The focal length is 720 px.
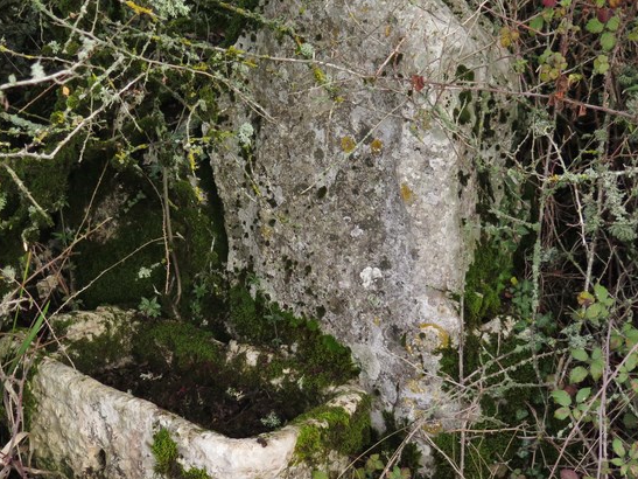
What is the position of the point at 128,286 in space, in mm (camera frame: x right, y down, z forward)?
(-902, 224, 3374)

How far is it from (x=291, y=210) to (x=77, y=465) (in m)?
1.30

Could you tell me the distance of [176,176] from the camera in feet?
10.1

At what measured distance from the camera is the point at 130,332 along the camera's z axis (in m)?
3.12

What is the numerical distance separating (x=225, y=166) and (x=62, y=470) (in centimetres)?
140

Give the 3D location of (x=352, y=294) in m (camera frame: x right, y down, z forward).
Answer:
(0.13, 0.22, 2.85)

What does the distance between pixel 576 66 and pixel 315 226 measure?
1.13 meters

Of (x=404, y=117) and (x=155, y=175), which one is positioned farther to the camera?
(x=155, y=175)

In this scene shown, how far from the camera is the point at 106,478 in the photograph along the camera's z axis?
2.66m

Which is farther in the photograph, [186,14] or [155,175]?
[155,175]

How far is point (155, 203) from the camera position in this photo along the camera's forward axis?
3.36 meters

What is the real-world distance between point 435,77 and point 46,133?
4.58 ft

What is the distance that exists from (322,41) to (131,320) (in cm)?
146

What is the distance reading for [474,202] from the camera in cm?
279

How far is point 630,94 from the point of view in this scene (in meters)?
2.80

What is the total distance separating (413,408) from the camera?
9.13 feet

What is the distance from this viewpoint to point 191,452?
93.4 inches

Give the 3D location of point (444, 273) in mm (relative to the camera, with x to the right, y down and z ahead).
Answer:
(476, 131, 2740)

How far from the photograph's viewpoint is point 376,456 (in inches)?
105

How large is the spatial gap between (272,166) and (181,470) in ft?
4.12
